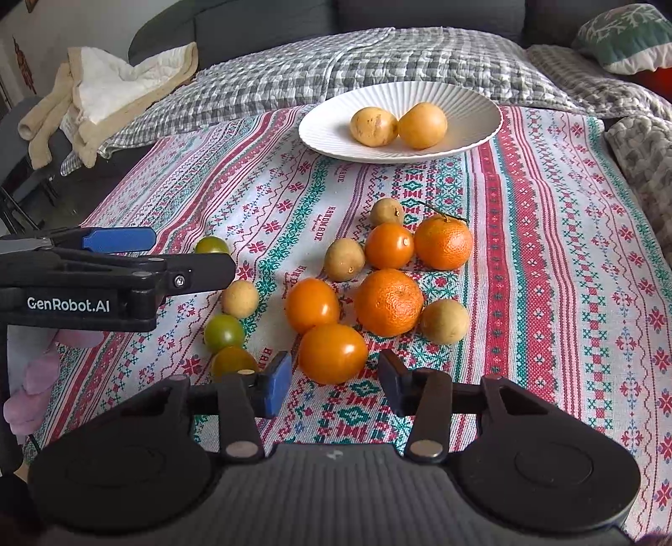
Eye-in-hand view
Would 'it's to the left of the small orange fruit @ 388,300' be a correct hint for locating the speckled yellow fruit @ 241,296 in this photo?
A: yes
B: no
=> A: yes
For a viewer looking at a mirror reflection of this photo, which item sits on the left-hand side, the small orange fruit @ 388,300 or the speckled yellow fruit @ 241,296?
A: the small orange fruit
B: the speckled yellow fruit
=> A: the small orange fruit
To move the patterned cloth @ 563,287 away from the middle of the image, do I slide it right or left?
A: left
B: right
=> B: right
